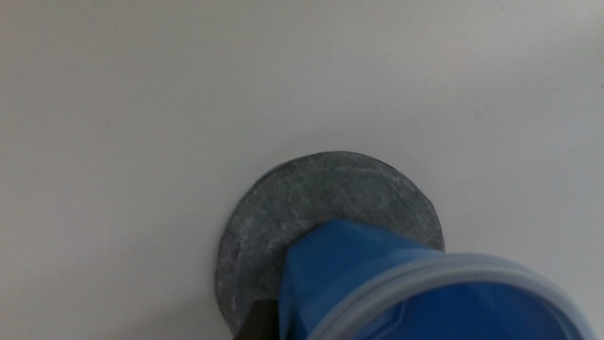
depth at the point at (364,211)	157 millimetres
the point at (58,257) depth	153 millimetres
the point at (9,327) observed depth	154 millimetres
the point at (246,119) distance to camera	153 millimetres
Euclidean the point at (146,134)–the point at (364,211)	83 millimetres
the point at (528,304) z distance from camera	174 millimetres
